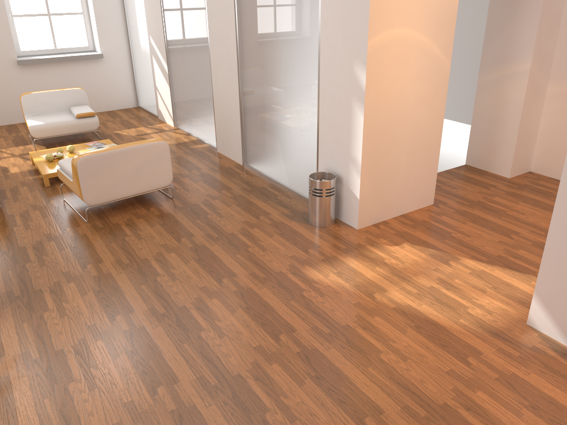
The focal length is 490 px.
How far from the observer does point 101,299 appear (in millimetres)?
3506

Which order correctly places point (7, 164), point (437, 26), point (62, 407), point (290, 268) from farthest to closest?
point (7, 164)
point (437, 26)
point (290, 268)
point (62, 407)

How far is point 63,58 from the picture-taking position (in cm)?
814

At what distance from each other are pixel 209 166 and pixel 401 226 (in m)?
2.63

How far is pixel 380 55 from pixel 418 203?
5.17 ft

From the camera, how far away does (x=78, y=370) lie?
2.85m

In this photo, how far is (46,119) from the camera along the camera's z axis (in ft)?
22.7

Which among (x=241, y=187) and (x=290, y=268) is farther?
(x=241, y=187)

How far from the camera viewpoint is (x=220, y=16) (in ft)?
18.5

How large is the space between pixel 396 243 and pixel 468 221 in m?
0.85

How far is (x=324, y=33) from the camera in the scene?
4.17 metres

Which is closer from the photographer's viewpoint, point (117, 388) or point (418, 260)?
point (117, 388)

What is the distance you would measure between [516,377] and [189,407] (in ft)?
5.96

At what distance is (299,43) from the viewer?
4535 mm

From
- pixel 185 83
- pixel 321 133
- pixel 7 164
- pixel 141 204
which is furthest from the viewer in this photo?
pixel 185 83

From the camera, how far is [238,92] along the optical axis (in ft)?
18.7

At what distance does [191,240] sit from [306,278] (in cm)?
116

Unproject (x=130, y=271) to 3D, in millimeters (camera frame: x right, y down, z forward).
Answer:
(-1194, 462, 3843)

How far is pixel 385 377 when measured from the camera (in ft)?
9.07

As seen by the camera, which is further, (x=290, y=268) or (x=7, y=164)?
(x=7, y=164)

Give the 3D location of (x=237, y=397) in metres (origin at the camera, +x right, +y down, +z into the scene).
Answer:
(-0.25, 1.00, 2.65)

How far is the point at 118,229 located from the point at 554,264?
11.5ft

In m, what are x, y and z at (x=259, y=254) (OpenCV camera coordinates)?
(-0.19, 0.35, 4.05)
